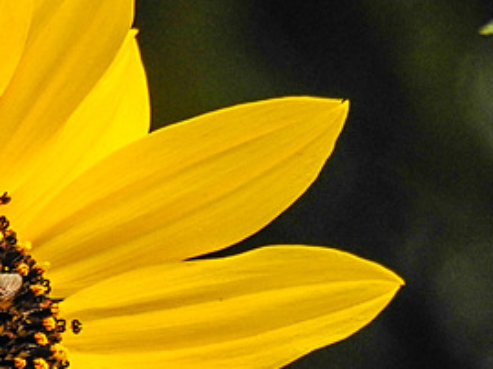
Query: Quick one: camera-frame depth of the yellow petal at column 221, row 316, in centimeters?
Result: ~35.1 cm.
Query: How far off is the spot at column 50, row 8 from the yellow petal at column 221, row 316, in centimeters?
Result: ~5.0 cm.
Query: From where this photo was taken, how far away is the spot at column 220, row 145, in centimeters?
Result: ~34.9 cm.
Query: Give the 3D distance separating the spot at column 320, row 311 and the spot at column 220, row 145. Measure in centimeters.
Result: ~2.7 cm.
